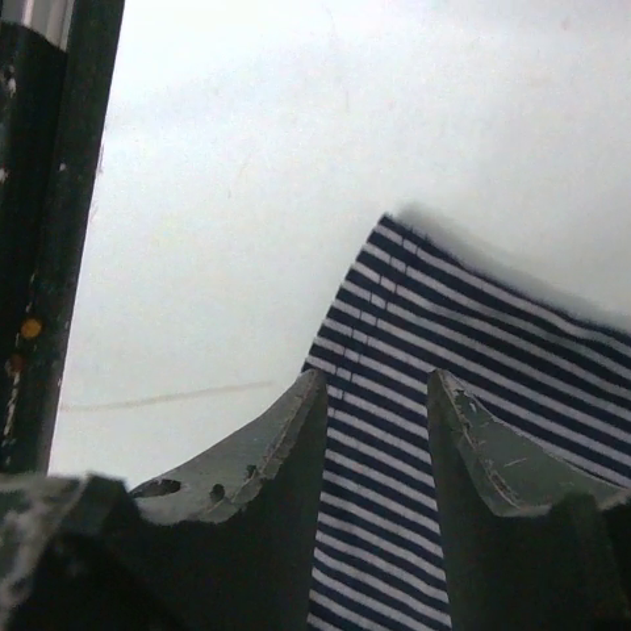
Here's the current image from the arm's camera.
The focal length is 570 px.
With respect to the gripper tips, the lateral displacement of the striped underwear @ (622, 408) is 8 cm to the right.
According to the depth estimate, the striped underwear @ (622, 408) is 18 cm from the camera.
